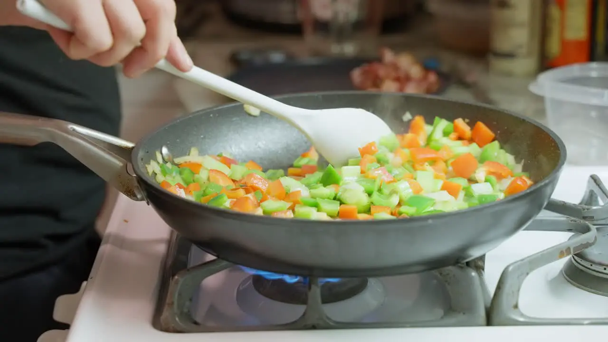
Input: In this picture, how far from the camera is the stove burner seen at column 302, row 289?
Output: 79 cm
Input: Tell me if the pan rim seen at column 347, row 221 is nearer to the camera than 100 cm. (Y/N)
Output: Y
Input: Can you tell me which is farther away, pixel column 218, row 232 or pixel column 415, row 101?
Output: pixel column 415, row 101
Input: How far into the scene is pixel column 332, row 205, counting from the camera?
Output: 77 cm
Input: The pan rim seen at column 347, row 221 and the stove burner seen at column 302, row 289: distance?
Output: 13 cm
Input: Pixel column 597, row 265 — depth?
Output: 76 cm
